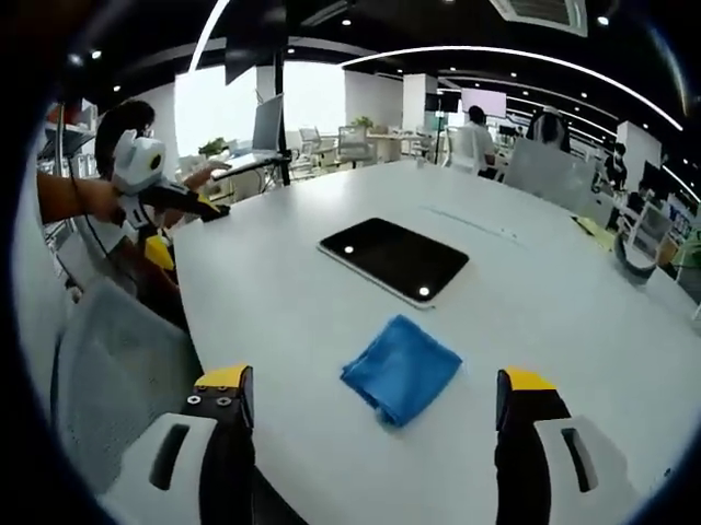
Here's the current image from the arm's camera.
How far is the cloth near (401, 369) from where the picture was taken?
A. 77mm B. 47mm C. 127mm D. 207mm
D.
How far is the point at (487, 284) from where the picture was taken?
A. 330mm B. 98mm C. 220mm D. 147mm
A.
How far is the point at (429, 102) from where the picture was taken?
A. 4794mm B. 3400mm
B.
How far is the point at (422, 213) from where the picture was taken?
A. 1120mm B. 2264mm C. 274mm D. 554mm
D.
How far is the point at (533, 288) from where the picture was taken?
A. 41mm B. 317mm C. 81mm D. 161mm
B.
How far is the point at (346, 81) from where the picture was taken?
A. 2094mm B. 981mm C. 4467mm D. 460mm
C.
